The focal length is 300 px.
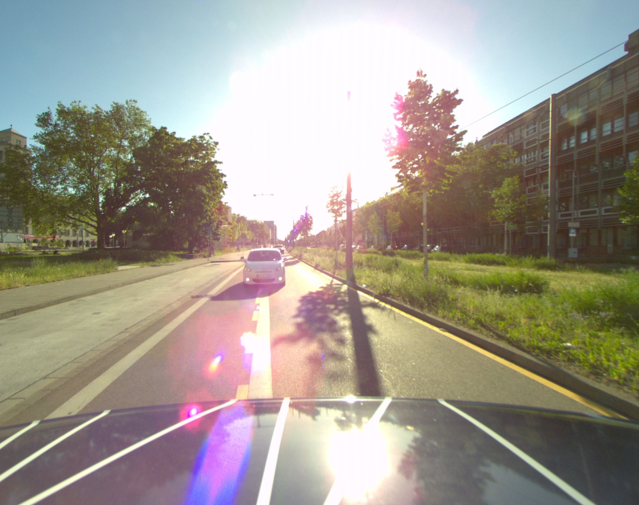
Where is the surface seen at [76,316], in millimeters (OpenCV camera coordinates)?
(-5913, 1554, 6669)

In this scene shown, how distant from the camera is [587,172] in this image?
38.7 metres

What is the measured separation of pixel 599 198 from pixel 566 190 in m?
4.38

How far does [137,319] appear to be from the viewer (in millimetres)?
6810

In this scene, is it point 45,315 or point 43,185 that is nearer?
point 45,315

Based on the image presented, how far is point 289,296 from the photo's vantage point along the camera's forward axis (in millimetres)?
9889

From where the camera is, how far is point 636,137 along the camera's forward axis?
1276 inches

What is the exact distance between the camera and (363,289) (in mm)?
10349

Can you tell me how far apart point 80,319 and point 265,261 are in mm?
6921

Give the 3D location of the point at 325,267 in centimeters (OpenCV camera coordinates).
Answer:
(22, 88, 1813)

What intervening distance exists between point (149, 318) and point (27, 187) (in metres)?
43.5

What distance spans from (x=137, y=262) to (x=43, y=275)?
11.0 meters

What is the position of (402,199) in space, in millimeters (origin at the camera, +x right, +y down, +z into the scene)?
(17865, -11925, 69511)

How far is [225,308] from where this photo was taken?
26.8 ft

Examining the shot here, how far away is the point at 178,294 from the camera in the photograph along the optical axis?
1030cm

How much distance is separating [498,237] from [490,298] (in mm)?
52295

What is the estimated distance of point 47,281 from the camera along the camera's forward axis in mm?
10194

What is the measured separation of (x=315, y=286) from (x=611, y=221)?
39959 mm

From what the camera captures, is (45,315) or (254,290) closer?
(45,315)

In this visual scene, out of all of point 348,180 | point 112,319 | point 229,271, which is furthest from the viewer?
point 229,271

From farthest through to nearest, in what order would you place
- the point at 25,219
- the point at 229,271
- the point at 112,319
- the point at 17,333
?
the point at 25,219 → the point at 229,271 → the point at 112,319 → the point at 17,333

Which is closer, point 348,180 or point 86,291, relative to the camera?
point 86,291

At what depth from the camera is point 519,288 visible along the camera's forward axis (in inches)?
334
